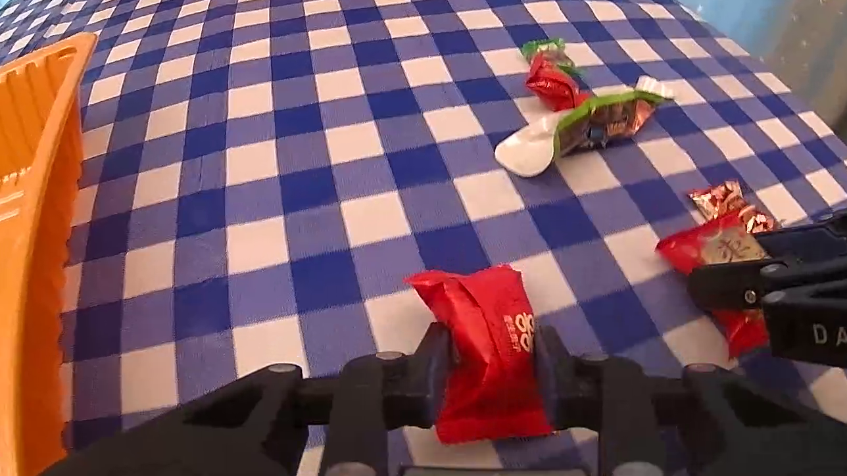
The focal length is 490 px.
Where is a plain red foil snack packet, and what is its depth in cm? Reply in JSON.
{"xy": [488, 346], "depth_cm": 14.4}
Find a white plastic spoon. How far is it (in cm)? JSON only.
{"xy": [528, 152], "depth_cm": 24.6}
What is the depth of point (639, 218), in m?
0.239
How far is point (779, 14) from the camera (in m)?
0.910
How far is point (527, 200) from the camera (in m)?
0.238
